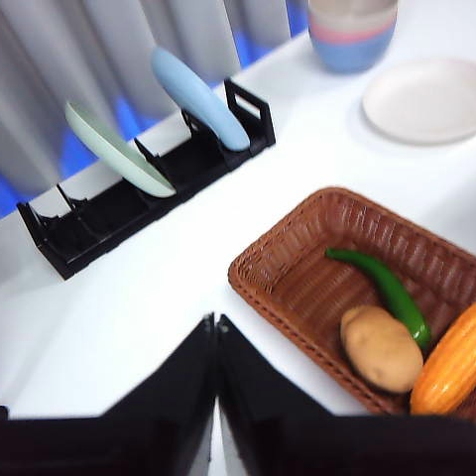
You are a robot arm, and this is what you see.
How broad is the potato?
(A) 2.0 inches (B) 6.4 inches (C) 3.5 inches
(C) 3.5 inches

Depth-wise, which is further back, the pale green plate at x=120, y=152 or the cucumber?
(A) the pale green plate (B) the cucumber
(A) the pale green plate

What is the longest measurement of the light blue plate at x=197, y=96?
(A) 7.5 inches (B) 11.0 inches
(A) 7.5 inches

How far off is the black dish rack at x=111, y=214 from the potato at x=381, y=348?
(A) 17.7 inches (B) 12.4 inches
(A) 17.7 inches

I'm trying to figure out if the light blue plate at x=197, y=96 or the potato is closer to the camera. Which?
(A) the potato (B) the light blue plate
(A) the potato

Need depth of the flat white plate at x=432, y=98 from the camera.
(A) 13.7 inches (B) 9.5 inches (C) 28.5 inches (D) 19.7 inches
(C) 28.5 inches

